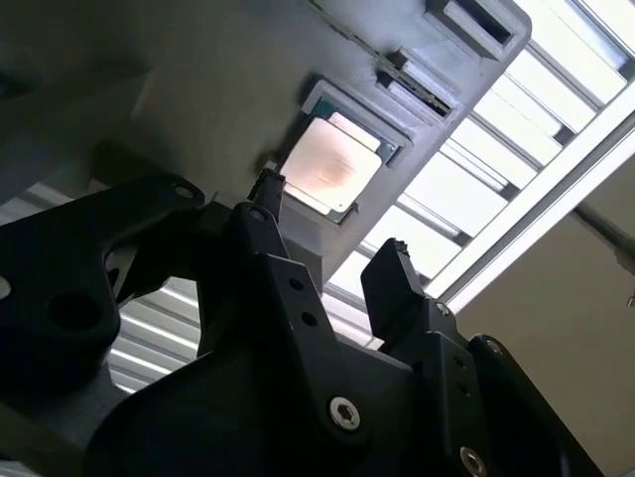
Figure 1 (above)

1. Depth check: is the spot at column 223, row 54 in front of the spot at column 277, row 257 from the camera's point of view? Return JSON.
{"answer": false}
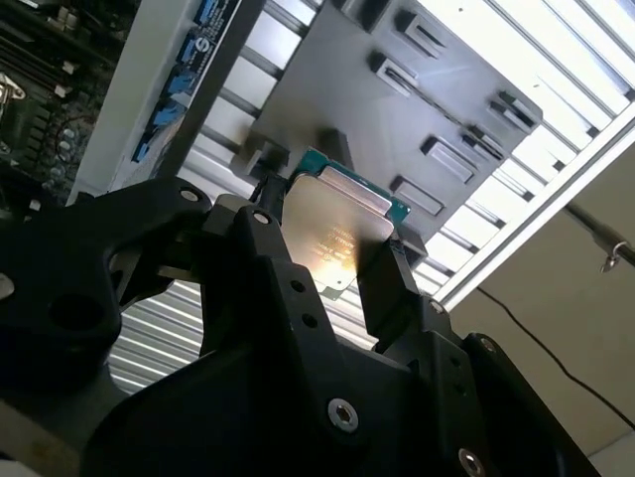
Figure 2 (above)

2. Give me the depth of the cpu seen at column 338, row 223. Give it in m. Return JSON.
{"answer_m": 0.135}
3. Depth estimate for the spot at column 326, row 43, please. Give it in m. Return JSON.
{"answer_m": 0.320}
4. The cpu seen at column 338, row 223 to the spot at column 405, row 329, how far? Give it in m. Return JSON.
{"answer_m": 0.043}
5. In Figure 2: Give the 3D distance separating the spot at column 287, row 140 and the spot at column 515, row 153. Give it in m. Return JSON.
{"answer_m": 0.223}
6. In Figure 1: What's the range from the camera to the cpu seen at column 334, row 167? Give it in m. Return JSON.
{"answer_m": 0.200}
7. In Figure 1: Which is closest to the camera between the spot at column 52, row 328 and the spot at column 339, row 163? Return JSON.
{"answer": "spot at column 52, row 328"}
